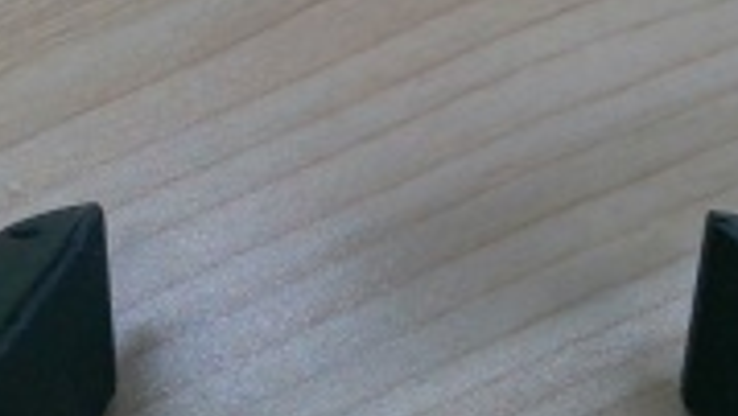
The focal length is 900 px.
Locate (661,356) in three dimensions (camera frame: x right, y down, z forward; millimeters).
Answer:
(36, 18, 112)

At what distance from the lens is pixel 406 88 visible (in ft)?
0.425

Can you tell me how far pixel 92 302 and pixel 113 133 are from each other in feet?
0.144

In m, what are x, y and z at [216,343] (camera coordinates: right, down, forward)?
(-0.019, 0.017, 0.109)

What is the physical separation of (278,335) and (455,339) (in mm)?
22

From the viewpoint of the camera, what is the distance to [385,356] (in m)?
0.110

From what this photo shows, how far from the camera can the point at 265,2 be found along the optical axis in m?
0.136

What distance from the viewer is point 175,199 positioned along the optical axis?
0.119m

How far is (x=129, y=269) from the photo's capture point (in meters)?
0.113

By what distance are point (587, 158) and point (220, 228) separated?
0.168 ft

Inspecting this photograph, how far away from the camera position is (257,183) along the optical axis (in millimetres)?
121

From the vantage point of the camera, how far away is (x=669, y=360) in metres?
0.112

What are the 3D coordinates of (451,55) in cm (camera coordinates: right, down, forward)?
(1.2, -2.2, 13.3)

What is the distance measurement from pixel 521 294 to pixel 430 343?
1.4 cm

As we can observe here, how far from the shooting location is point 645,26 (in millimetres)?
138

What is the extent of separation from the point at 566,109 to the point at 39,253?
79 millimetres

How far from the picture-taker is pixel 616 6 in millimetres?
140

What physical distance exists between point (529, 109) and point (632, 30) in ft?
0.074
